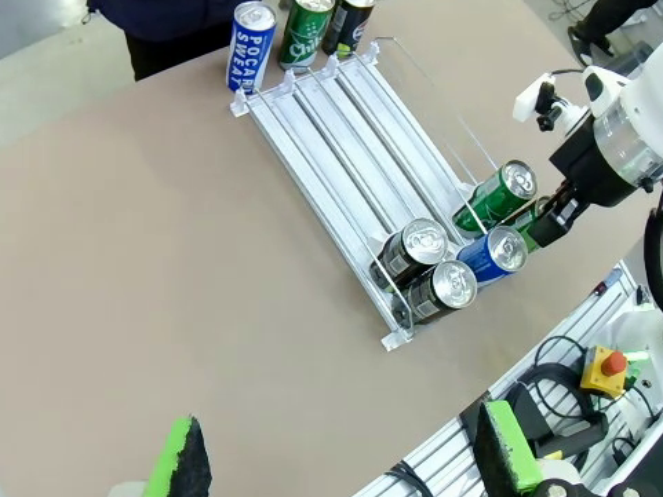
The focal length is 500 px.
distance from the surface at (444,168) to the surface at (494,6): 45.1 centimetres
d(the surface at (68,146), the surface at (549,395)): 85.0 centimetres
depth at the surface at (284,145): 63.9 centimetres
the surface at (494,6) distance from lens: 88.7 centimetres
